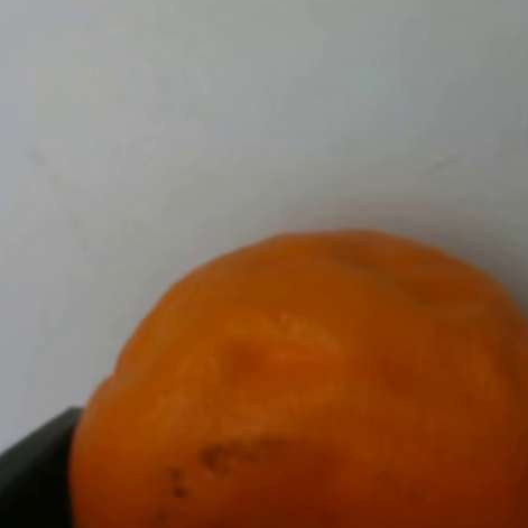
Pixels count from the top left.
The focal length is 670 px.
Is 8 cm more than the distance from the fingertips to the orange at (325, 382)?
yes
